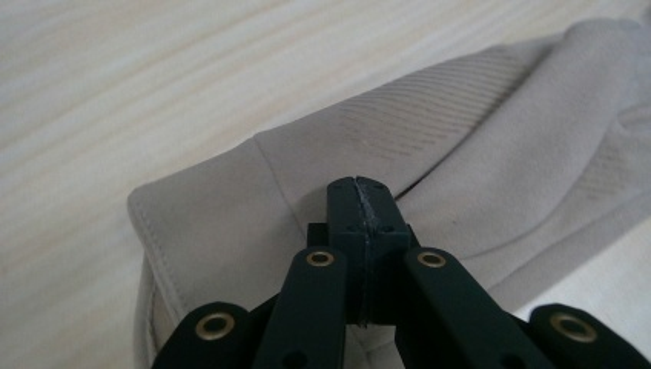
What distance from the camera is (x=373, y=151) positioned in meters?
0.108

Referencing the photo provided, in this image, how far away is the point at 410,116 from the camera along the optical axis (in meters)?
0.114

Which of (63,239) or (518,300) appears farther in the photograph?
(63,239)

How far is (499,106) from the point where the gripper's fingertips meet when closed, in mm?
63

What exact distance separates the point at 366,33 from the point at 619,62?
0.339ft

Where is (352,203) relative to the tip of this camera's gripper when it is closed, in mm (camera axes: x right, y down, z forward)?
(-3, -3, -27)

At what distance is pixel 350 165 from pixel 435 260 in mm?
45

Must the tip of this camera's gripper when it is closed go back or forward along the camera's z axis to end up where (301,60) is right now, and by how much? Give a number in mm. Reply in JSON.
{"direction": "forward", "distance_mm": 30}

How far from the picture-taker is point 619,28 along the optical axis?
145mm

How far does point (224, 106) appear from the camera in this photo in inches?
5.34

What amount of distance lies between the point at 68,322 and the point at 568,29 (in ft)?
0.749

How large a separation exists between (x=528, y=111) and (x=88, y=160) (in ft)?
0.535

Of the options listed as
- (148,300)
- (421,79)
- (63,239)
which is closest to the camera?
(148,300)

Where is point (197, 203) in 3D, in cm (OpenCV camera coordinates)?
(-3.8, 0.6, 9.8)

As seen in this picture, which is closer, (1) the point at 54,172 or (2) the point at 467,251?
(2) the point at 467,251

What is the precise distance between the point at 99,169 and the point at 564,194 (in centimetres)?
16.1

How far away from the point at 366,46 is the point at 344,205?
0.298 feet

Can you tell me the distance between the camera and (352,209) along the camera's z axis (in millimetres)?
83

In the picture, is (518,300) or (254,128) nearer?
(518,300)

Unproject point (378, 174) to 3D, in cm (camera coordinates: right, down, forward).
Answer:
(1.6, -0.3, 10.4)

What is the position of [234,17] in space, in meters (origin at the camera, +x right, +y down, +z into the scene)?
(-0.042, -0.077, 0.153)

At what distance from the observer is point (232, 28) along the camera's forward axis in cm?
15.1

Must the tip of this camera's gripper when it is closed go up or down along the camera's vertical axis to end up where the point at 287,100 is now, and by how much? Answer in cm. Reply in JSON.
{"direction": "up", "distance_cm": 4.2}

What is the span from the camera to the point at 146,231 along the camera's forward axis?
0.098 m

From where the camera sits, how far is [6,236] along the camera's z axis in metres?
0.116

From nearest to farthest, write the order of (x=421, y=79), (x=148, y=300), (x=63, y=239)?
(x=148, y=300), (x=63, y=239), (x=421, y=79)

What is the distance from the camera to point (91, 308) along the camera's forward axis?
0.108 m
